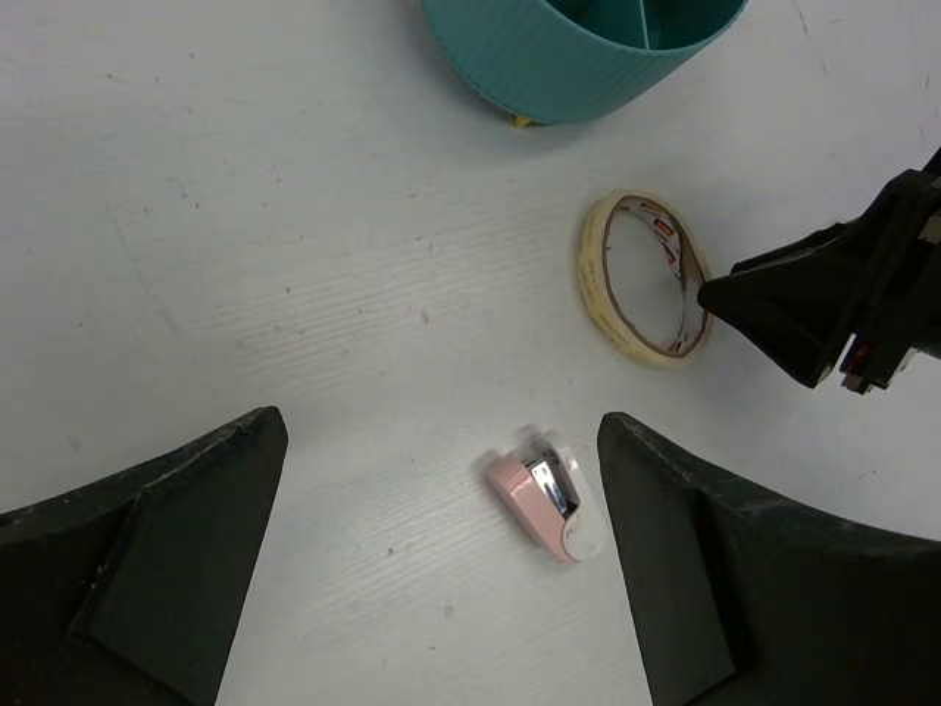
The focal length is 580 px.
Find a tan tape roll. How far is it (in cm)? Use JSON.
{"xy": [684, 258], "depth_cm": 34.4}
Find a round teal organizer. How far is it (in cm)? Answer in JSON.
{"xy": [560, 59], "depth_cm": 24.6}
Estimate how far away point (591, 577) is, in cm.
32.2
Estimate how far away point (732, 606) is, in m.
0.08
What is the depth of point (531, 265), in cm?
32.1
